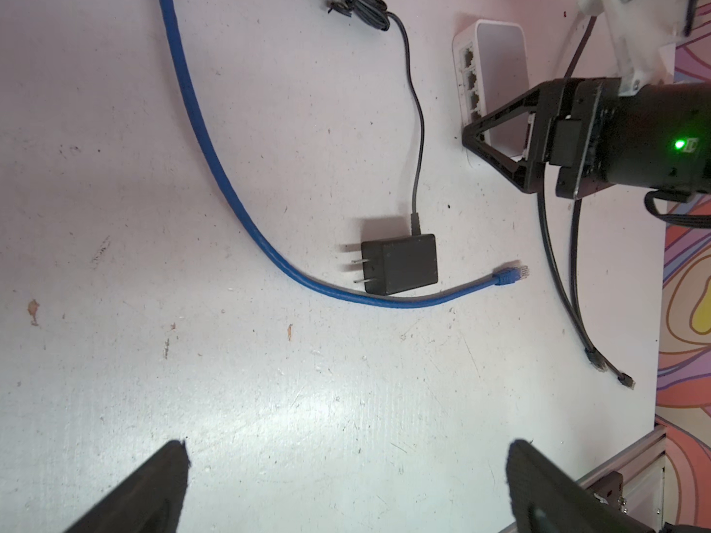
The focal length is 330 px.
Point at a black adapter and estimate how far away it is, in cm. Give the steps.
Location: (400, 262)
Endpoints: (362, 270), (436, 259)
Apparent size = sqrt((436 - 362)**2 + (270 - 259)**2) = 75 px
Physical size ~ 5.4 cm
Depth = focal length * physical size / apparent size = 330 * 5.4 / 75 = 23.8 cm
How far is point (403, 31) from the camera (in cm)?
24.3
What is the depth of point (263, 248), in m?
0.19
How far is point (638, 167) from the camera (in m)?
0.20
